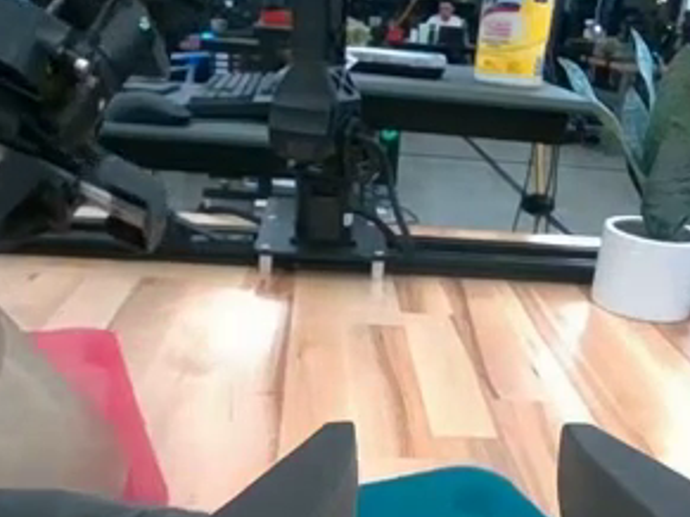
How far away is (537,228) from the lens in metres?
1.42

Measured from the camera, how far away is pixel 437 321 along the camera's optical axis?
25.73 inches

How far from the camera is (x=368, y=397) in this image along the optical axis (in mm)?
518

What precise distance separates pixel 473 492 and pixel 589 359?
1.070 ft

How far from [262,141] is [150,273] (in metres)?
0.37

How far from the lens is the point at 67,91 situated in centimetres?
41.2

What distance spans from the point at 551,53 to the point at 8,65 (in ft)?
3.12

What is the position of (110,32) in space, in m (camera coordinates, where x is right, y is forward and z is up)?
(-0.128, 0.443, 0.124)

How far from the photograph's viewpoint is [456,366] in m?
0.57

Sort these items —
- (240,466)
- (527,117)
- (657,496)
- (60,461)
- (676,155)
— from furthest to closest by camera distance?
1. (527,117)
2. (676,155)
3. (240,466)
4. (60,461)
5. (657,496)

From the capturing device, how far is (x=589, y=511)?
0.09 meters

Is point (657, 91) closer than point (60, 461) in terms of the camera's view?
No

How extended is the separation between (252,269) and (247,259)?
15mm

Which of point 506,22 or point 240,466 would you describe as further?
point 506,22

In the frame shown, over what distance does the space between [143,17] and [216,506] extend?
0.28 metres

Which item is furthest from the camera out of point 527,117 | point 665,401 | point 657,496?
point 527,117

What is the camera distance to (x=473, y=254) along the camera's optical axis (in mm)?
784

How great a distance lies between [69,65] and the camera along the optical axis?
402 millimetres

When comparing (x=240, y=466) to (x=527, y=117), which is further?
(x=527, y=117)

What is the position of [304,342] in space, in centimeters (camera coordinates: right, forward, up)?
(-3.0, 59.5, -6.6)

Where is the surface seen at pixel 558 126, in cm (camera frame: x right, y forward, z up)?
(29.9, 107.1, 18.2)

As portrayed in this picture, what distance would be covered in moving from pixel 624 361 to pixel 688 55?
24.5 cm

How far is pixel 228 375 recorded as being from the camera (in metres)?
0.54
